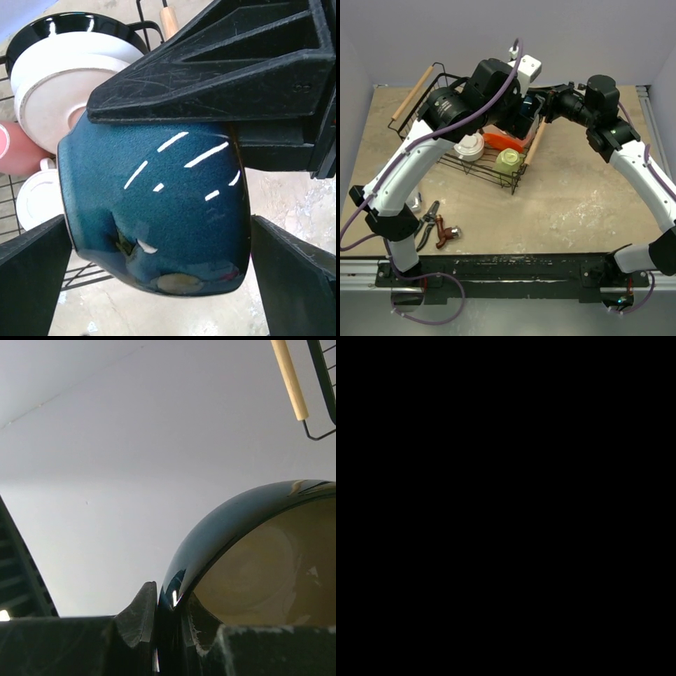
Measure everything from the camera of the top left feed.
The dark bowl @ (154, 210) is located 4.3 centimeters from the end effector's fingertips.
